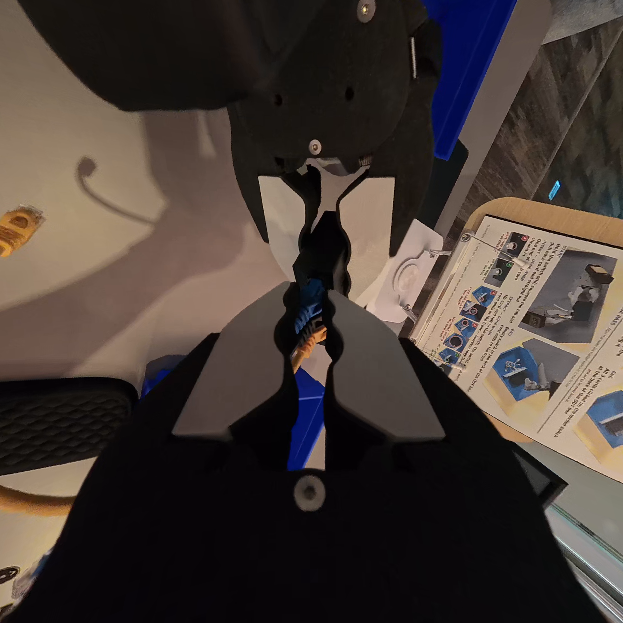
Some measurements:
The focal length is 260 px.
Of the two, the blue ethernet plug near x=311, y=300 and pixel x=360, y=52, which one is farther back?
The blue ethernet plug near x=311, y=300.
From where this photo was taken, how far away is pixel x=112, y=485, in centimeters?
~5 centimeters.
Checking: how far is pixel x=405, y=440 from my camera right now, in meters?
~0.06 meters.
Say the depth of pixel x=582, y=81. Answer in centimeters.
~199 centimeters.
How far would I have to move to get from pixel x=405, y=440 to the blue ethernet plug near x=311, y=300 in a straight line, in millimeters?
~87 millimeters.
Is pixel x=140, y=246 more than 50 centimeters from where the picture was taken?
No.
